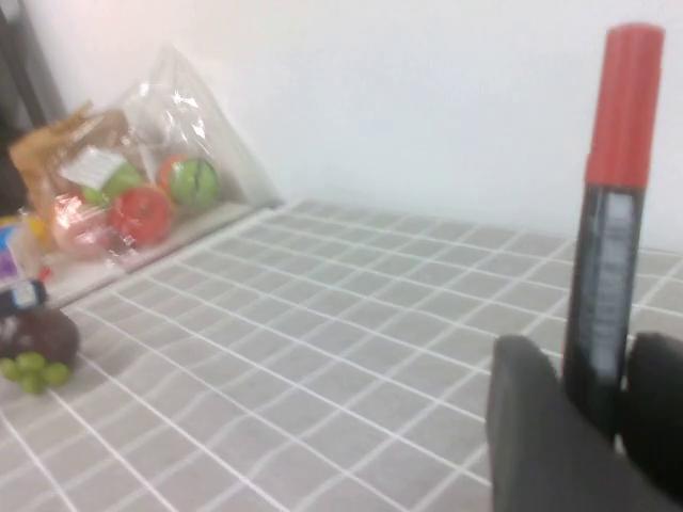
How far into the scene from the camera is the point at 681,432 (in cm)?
9.9

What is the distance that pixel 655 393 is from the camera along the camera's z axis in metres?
0.105

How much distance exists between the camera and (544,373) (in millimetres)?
94

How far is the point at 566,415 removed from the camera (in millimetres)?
82

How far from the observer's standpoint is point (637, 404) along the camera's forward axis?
0.362 ft

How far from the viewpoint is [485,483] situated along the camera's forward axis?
1.124 ft

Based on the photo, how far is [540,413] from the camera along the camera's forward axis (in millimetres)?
82

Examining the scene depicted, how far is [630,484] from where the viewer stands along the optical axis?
0.208ft
